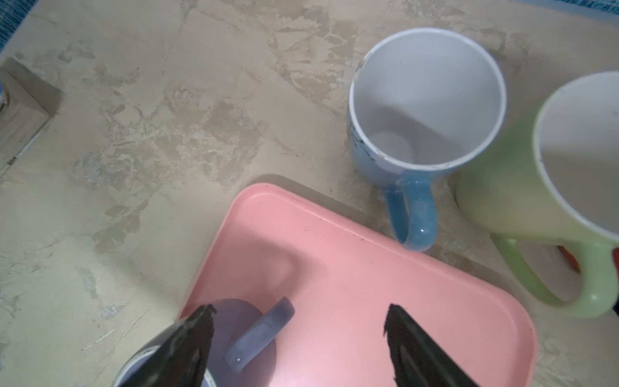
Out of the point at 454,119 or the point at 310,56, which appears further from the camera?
the point at 310,56

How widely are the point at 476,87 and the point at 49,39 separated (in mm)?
519

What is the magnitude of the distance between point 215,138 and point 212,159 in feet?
0.07

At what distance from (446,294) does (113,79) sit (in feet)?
1.42

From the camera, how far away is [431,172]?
125 millimetres

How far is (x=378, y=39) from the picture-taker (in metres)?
0.26

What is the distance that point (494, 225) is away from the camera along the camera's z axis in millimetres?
172

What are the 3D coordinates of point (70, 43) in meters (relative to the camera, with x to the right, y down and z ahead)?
(-0.333, -0.195, 0.305)

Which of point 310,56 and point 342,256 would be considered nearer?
point 342,256

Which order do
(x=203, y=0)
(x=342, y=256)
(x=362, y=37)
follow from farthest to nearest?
(x=203, y=0) > (x=362, y=37) > (x=342, y=256)

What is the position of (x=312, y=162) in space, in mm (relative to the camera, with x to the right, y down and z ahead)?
(2, -30, 238)

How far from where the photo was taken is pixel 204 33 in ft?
0.93

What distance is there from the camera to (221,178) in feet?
0.80

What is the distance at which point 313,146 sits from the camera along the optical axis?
24.1cm

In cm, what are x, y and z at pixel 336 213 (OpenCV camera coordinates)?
(2.4, 1.7, 21.3)

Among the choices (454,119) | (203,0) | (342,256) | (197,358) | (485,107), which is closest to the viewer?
(197,358)

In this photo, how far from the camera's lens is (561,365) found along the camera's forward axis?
18.9cm

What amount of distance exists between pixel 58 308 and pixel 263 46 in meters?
0.35

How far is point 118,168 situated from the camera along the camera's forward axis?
10.21 inches

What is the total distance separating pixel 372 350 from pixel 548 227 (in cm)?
14.8

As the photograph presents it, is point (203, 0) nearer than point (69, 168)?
No

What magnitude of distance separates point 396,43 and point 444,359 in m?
0.15

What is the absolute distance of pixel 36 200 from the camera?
262mm
